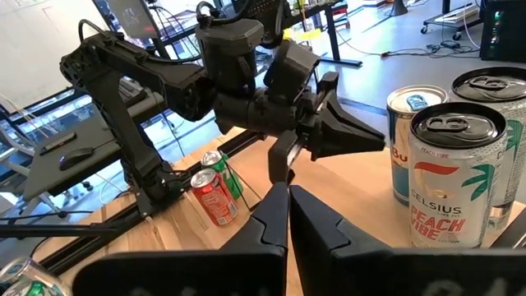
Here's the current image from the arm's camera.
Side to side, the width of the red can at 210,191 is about 6.1 cm.
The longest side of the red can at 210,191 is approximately 12.7 cm.
